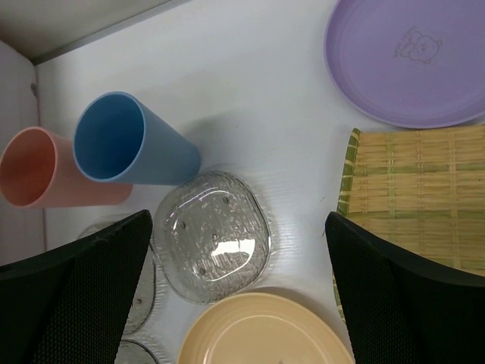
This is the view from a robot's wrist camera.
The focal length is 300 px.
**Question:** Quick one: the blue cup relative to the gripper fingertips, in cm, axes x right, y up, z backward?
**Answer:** -13.8, 5.9, -19.0

